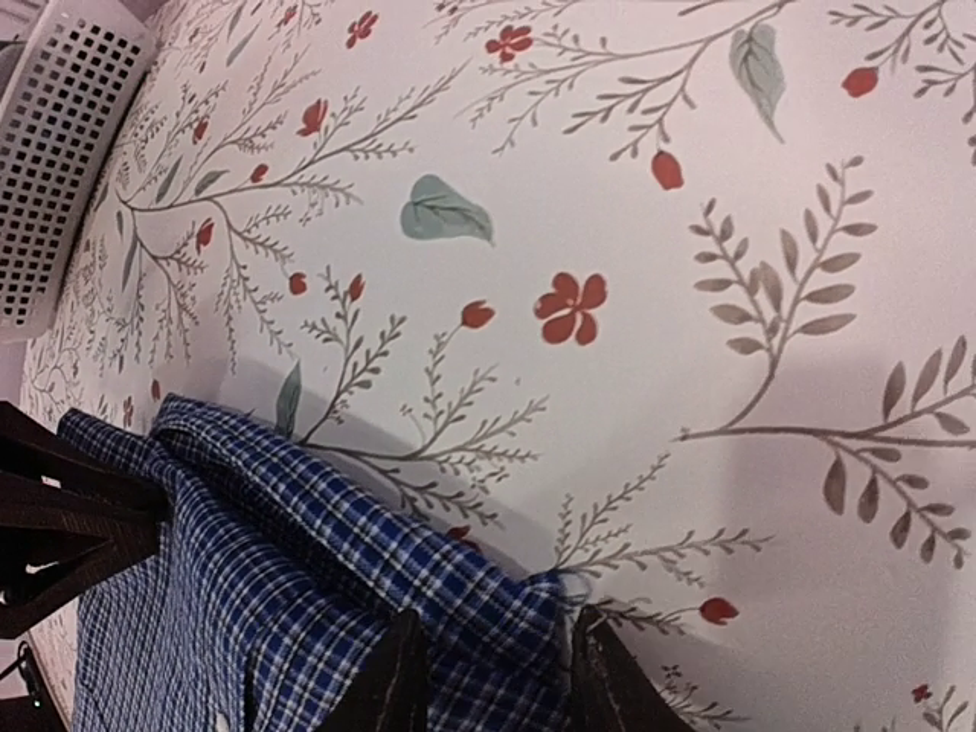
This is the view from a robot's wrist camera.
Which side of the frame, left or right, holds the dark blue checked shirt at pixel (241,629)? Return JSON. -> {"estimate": "left"}
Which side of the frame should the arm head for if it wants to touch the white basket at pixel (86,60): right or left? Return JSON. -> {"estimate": "left"}
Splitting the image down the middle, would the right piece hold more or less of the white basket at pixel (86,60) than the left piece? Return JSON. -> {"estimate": "less"}
